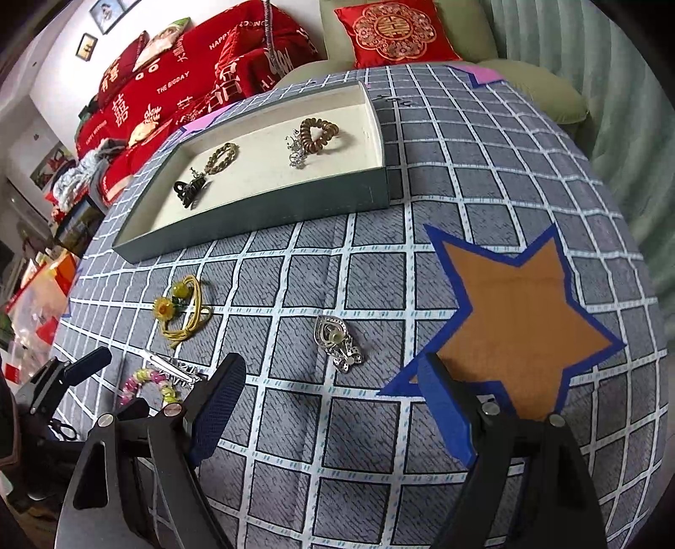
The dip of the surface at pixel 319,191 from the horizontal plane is 89 deg.
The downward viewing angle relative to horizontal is 56 deg.
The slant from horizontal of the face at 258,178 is 1 deg.
